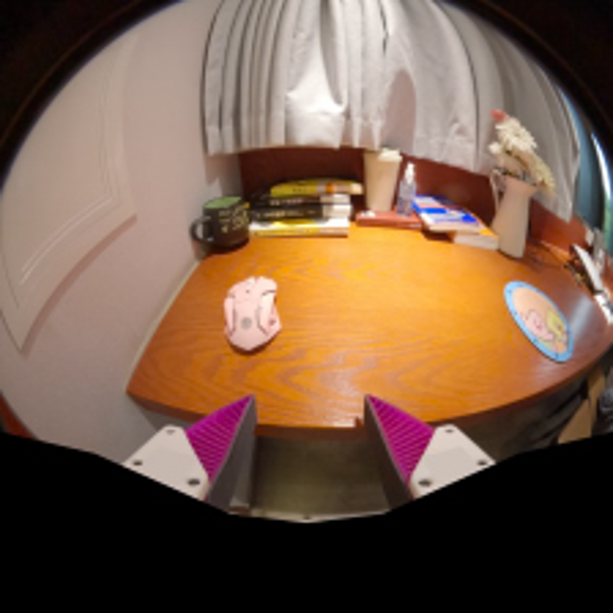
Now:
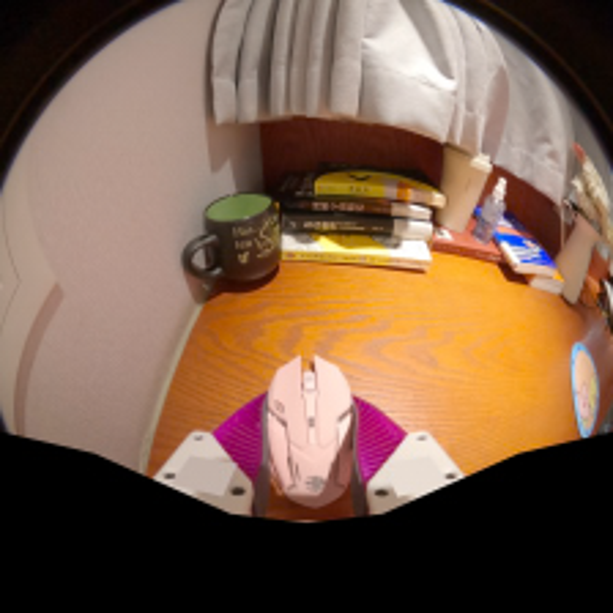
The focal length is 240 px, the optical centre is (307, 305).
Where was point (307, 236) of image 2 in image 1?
[267, 222]
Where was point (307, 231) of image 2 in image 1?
[267, 219]
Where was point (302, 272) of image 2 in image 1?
[263, 242]
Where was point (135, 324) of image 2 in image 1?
[163, 253]
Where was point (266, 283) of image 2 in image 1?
[240, 248]
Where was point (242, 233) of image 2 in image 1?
[224, 214]
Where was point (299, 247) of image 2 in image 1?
[261, 228]
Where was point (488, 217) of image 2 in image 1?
[403, 195]
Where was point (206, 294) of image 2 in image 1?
[203, 256]
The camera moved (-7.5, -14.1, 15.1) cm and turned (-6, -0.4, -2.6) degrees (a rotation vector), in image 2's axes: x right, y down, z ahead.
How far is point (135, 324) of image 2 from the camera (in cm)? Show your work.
In image 1: (163, 253)
Lens distortion: too large to triangulate
Depth by eye ≈ 16.2 cm
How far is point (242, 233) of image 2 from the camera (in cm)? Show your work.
In image 1: (224, 214)
Lens distortion: too large to triangulate
Depth by eye ≈ 22.8 cm
